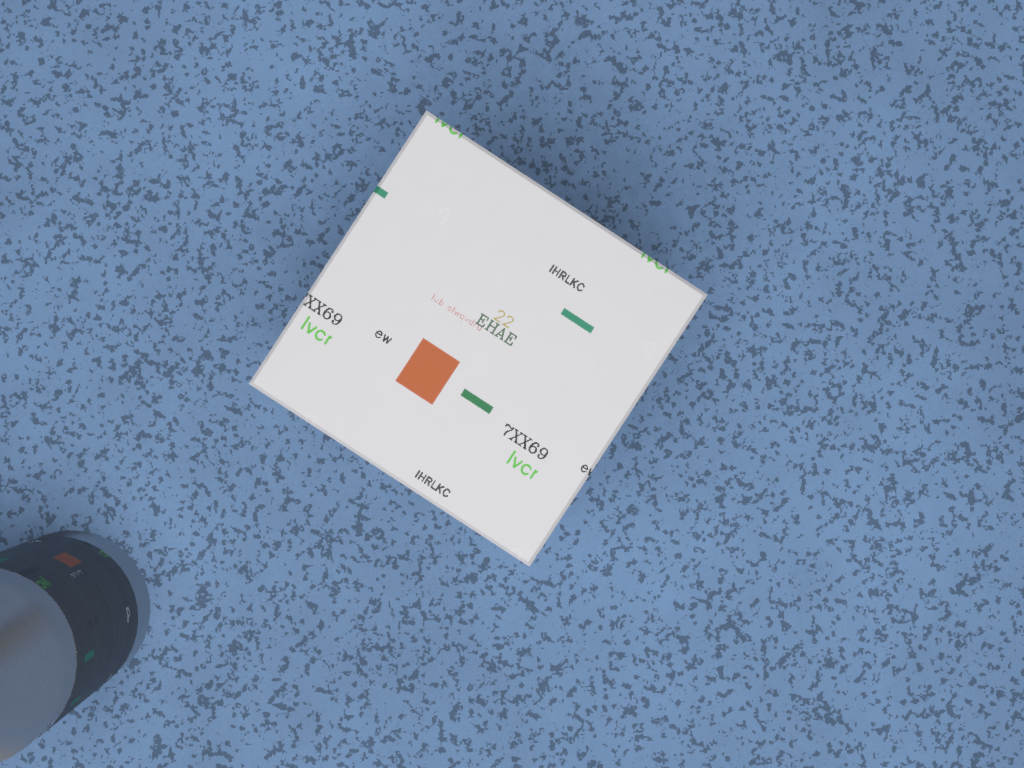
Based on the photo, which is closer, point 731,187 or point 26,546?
point 26,546

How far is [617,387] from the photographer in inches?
12.67

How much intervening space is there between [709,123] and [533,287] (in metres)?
0.144

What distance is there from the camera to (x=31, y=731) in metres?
0.353

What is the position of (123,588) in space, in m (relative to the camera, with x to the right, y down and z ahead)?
(-0.110, 0.058, 0.422)

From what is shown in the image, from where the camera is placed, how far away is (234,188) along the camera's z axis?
1.452 ft

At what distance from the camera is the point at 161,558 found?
445 millimetres

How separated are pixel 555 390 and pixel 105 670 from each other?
0.535 feet

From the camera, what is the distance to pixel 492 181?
32.1 centimetres

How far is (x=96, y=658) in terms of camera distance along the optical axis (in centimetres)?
38.8

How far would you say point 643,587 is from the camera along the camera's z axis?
0.445 metres

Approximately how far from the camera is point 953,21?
0.442m

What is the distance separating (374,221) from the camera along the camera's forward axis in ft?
1.053

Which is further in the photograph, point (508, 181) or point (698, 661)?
point (698, 661)

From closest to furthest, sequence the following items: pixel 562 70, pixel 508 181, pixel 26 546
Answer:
pixel 508 181
pixel 26 546
pixel 562 70

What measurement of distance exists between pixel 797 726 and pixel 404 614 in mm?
123

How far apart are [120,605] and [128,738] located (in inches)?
2.18

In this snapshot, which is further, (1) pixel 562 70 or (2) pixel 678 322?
(1) pixel 562 70

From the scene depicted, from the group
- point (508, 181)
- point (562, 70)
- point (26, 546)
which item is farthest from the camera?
point (562, 70)

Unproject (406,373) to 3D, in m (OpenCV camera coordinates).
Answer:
(-0.023, -0.002, 0.322)

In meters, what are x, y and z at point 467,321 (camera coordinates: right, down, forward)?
(-0.010, -0.014, 0.322)

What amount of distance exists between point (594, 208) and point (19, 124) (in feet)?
0.567

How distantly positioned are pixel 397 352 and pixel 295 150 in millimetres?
142
